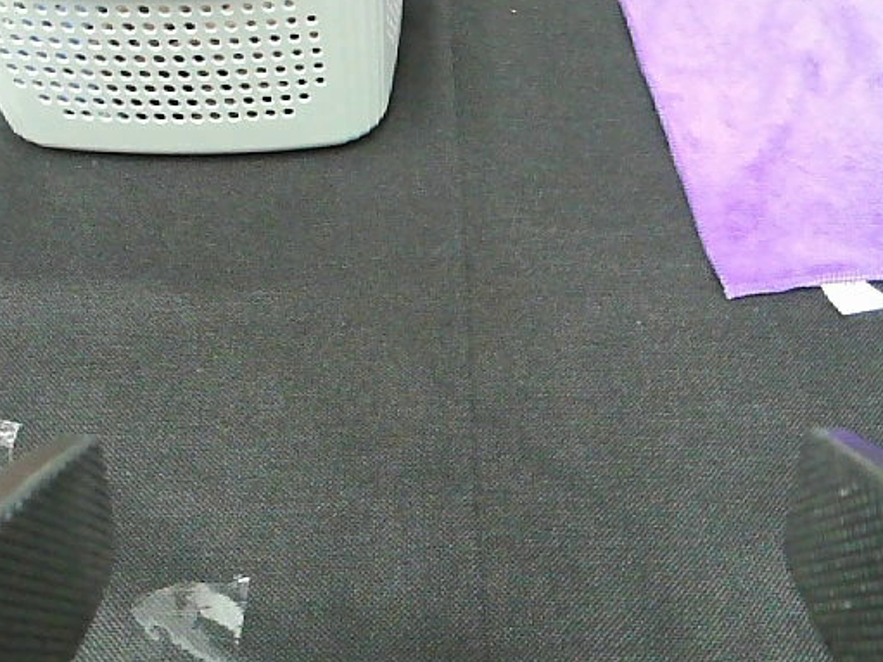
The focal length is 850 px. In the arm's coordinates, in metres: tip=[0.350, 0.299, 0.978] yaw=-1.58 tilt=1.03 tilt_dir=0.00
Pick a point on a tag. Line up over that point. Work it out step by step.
Tag: at (856, 296)
Where the gripper would land: below the image
Error right in the image ≈ 0.205 m
Error up in the image ≈ 0.205 m
Image right, in the arm's axes = (cos(yaw), sin(yaw)) = (cos(-1.58), sin(-1.58)) = (-0.009, -1.000)
Image up, in the arm's axes = (-sin(yaw), cos(yaw)) = (1.000, -0.009)
Move = error right * image right + error up * image up = 0.205 * (-0.009, -1.000) + 0.205 * (1.000, -0.009) = (0.203, -0.207) m
Target = tip + move = (0.350, 0.299) + (0.203, -0.207) = (0.553, 0.092) m
Length of the move = sqrt(0.203^2 + (-0.207)^2) = 0.290 m
Lined up to begin with (within 0.02 m)? 0.290 >= 0.02, so no
